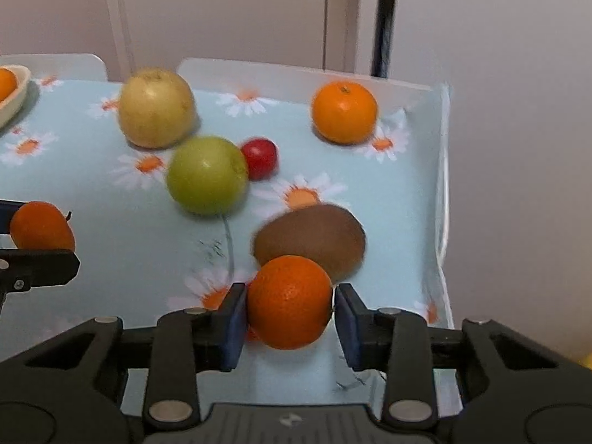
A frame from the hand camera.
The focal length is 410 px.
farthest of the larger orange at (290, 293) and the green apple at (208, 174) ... The green apple.
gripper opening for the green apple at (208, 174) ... 56mm.
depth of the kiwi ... 228mm.
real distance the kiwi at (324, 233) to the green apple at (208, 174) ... 86mm.
